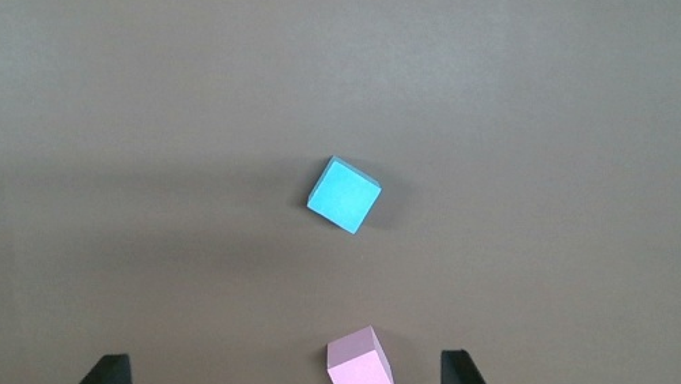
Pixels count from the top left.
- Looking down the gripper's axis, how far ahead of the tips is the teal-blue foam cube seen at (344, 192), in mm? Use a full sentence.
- The forward distance from the fingertips along the gripper's pointing direction to the teal-blue foam cube seen at (344, 192) is 405 mm.
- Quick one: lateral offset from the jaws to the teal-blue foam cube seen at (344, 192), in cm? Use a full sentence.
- The side-to-side move that centers the gripper on the teal-blue foam cube seen at (344, 192) is 3.8 cm to the right.
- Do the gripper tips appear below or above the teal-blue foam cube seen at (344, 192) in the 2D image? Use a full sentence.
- In the 2D image, the gripper tips are below the teal-blue foam cube seen at (344, 192).
